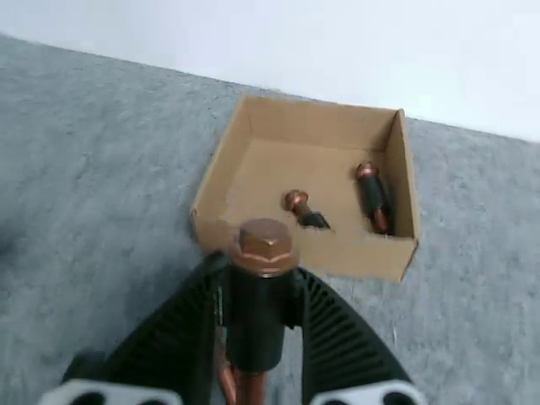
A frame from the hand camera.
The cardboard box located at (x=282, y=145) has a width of 15.1 cm.
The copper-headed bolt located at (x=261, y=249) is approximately 1.9 cm in width.
